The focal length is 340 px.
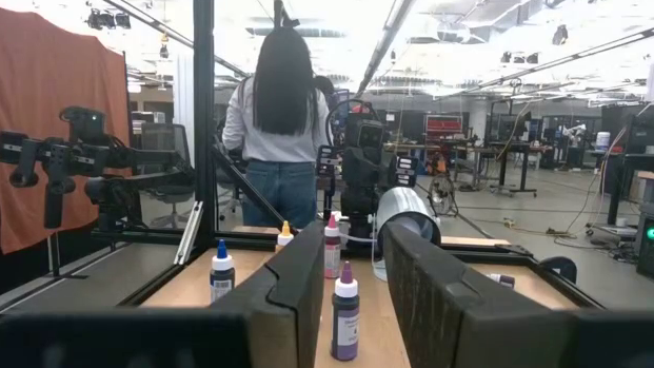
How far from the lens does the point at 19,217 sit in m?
2.043

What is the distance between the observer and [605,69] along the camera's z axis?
14.994 ft

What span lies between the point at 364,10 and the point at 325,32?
0.586 meters

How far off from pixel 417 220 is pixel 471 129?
4848 mm

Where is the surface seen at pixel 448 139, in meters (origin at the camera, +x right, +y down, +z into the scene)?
(1.705, -0.623, 4.808)

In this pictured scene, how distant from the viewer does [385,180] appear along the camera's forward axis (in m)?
0.593

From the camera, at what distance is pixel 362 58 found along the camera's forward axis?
4543 millimetres

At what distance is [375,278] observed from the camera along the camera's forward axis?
67.2 centimetres

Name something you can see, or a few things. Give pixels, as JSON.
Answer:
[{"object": "person", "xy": [279, 131]}]

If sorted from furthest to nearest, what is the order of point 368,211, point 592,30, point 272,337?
point 592,30, point 368,211, point 272,337

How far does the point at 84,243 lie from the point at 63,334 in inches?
133.72

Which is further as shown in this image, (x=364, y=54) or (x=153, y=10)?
(x=364, y=54)

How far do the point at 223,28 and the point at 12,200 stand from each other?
3198mm

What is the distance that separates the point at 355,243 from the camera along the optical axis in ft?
2.584

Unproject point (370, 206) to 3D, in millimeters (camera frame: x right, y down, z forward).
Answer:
(90, 46, 718)

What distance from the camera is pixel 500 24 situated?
14.585 feet

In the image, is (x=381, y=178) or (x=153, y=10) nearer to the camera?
(x=381, y=178)

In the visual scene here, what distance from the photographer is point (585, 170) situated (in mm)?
4900
